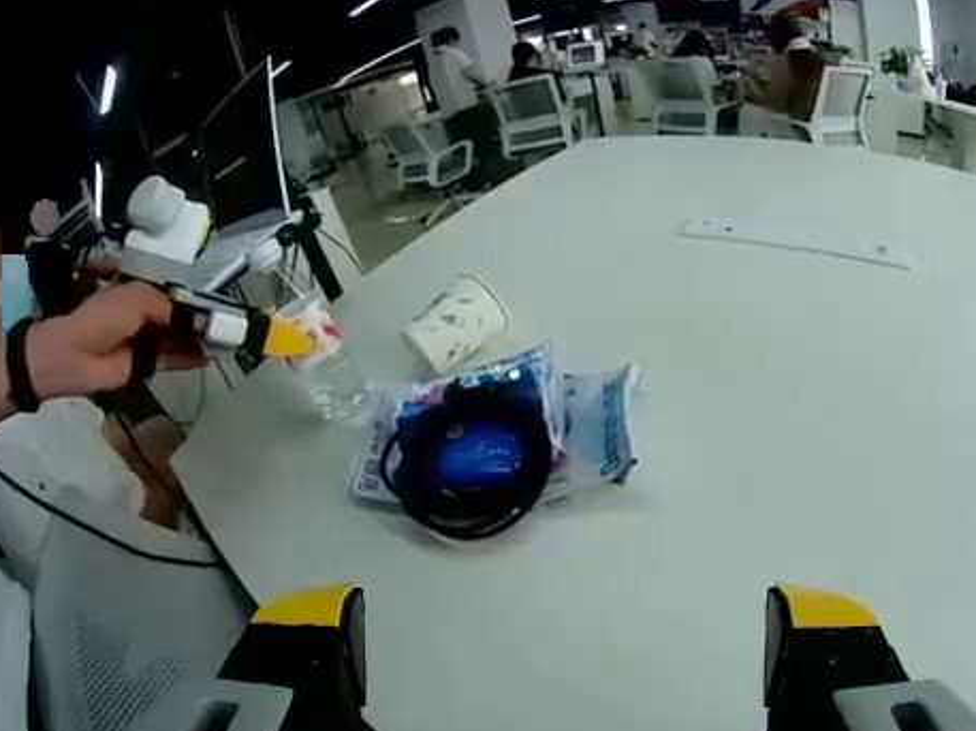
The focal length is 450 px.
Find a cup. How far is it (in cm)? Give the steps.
Position in the image: (468, 317)
Opposite edges: (423, 361), (493, 291)
Size in pixels = √((493 - 423)² + (361 - 291)²) = 99 px
Actual size ≈ 8.5 cm
Depth = focal length × actual size / size in pixels = 450 × 8.5 / 99 = 38.6 cm
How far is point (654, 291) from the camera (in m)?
0.43
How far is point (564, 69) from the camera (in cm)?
286.8
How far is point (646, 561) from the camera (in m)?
0.23
